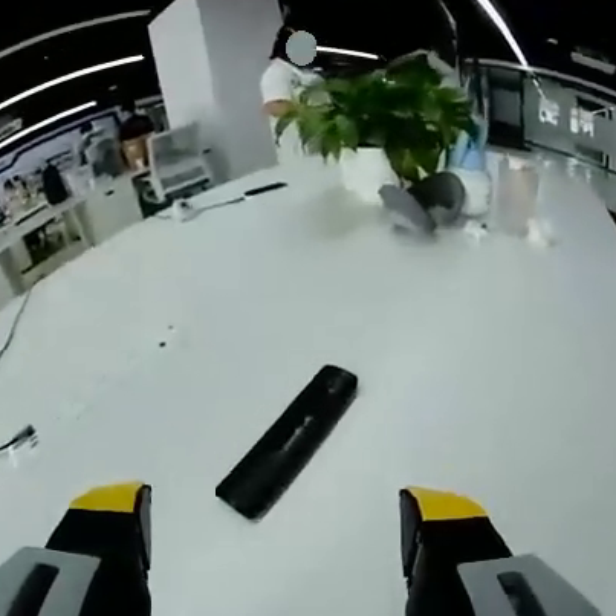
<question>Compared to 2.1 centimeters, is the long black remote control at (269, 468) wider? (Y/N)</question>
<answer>Y</answer>
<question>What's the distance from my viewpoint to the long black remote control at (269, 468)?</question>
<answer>22.5 centimeters</answer>
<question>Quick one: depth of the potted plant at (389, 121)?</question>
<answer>44.1 centimeters</answer>
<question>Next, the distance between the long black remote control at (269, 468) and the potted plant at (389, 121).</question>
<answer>53.9 centimeters</answer>
